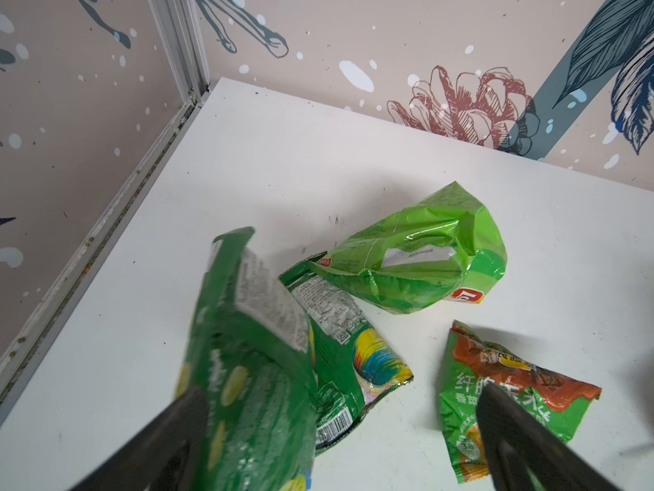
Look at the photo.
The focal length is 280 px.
If you crop this photo a little at a time from the bottom edge, which of the bright green packet near (413, 258) or the rainbow-print packet near (346, 352) gets cut off first? Return JSON.
=> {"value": "the rainbow-print packet"}
To come at the bright green packet near (413, 258) from its side facing away from the gripper, should you approach it from its left or right, in the camera's view? Return JSON.
=> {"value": "right"}
